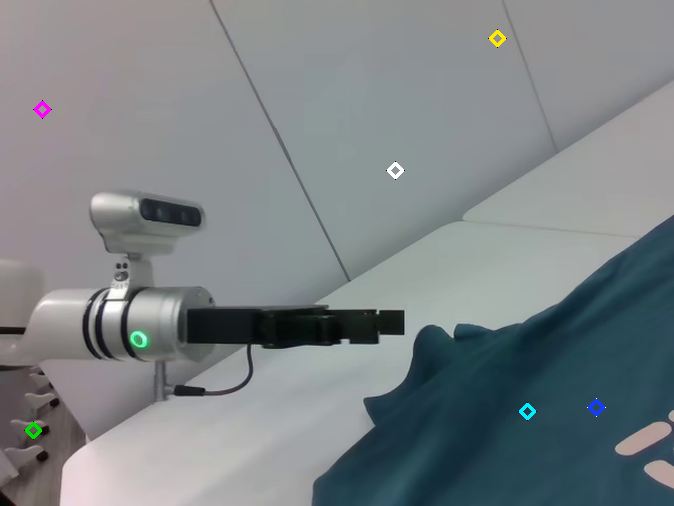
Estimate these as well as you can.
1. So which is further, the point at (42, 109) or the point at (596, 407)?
The point at (42, 109)
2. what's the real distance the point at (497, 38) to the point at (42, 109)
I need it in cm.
Approximately 61.7 cm
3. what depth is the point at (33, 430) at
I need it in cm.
Approximately 300.8 cm
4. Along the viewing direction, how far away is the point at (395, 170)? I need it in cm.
Approximately 91.8 cm
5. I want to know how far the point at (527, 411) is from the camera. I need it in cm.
Approximately 43.4 cm
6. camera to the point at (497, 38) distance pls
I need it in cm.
Approximately 93.2 cm
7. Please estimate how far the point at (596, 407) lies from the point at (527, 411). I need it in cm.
Approximately 4.7 cm
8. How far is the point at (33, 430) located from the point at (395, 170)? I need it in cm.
Approximately 274.9 cm
